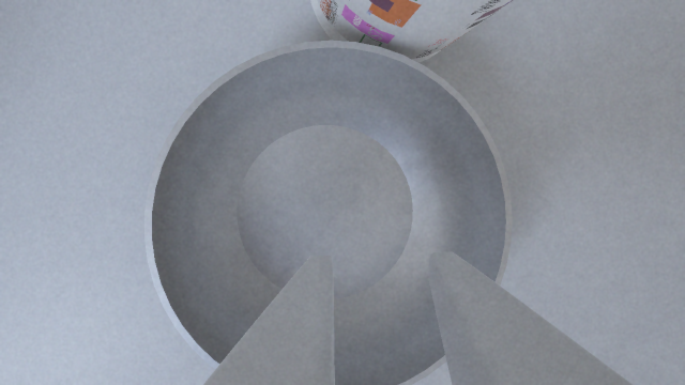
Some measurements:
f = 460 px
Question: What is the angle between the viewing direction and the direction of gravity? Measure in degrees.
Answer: 8°

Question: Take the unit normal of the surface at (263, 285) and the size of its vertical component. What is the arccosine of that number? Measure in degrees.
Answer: 35°

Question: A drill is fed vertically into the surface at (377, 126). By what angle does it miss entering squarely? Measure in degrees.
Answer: 36°

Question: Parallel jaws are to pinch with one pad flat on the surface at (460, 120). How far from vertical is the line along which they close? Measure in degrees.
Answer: 85°

